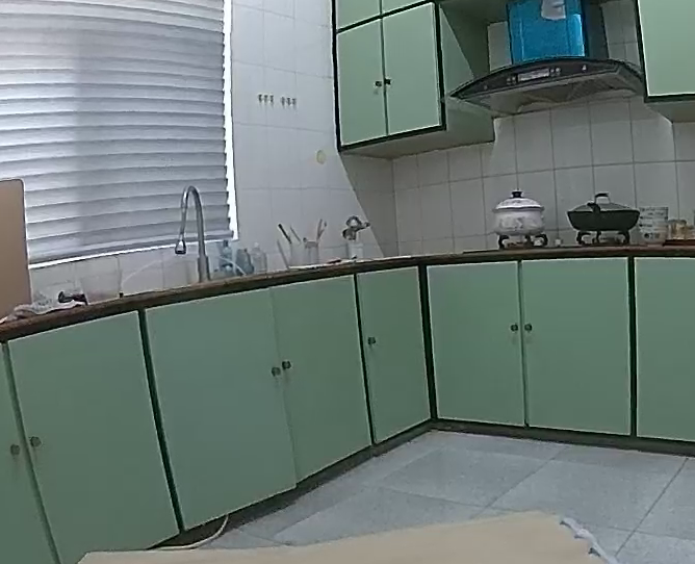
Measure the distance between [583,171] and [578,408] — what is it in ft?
3.885

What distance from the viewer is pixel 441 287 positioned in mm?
2837

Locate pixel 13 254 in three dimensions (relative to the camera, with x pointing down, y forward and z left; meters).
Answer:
(-0.143, 1.776, 1.026)

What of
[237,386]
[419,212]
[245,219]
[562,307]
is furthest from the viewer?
[419,212]

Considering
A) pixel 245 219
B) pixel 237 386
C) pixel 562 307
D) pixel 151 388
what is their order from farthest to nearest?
1. pixel 245 219
2. pixel 562 307
3. pixel 237 386
4. pixel 151 388

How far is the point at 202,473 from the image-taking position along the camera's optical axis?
6.415 ft

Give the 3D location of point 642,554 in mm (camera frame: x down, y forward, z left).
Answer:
(700, 1438, -765)

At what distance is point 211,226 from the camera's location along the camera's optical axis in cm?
275.2

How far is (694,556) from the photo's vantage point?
136.5 cm

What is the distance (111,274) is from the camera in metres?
1.877

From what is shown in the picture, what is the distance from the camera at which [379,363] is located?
264.8 cm

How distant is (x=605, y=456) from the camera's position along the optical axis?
7.361ft

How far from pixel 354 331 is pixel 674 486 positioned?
134.1cm

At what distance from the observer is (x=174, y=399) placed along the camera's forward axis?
1.914 metres

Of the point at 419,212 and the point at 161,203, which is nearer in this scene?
the point at 161,203

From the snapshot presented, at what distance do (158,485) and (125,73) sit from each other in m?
1.628

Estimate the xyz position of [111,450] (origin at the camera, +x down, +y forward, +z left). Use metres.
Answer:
(0.441, 1.738, 0.701)

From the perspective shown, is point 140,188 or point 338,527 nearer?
point 338,527

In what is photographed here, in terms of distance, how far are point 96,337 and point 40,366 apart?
19.1 cm

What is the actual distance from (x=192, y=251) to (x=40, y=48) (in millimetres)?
1078

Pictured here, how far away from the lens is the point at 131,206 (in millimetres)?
2467

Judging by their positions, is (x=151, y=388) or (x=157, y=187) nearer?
(x=151, y=388)

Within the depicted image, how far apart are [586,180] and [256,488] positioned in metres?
2.040
